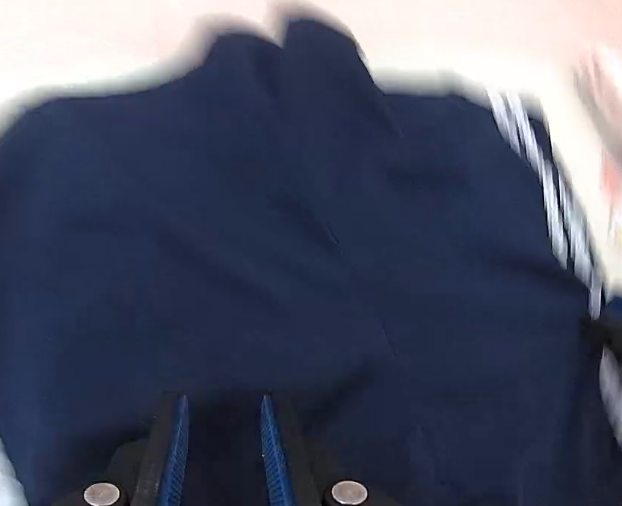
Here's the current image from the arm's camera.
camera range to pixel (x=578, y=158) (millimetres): 277
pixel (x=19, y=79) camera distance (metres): 0.156
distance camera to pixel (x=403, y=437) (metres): 0.142
